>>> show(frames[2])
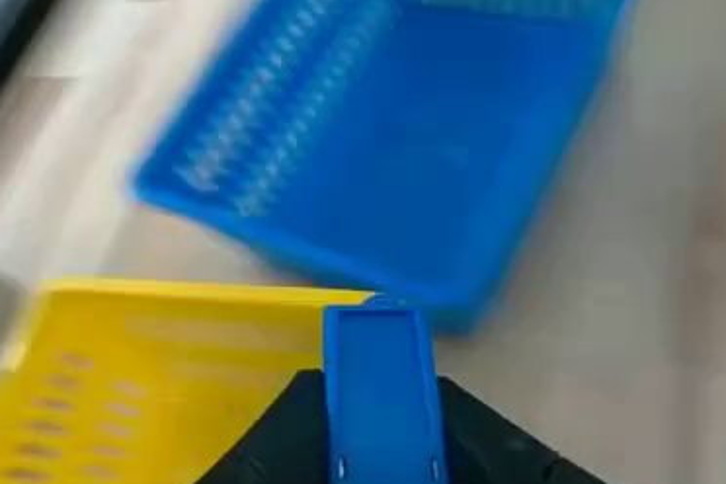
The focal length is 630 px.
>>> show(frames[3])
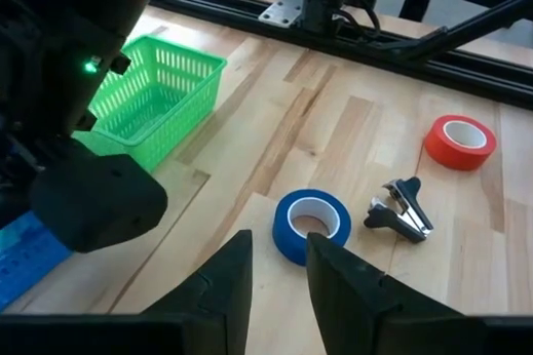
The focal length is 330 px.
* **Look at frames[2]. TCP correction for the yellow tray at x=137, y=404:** Left: 69mm / down: 49mm.
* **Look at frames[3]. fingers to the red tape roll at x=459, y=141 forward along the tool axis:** 254mm.
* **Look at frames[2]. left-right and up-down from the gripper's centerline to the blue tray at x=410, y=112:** Right: 24mm / up: 38mm.
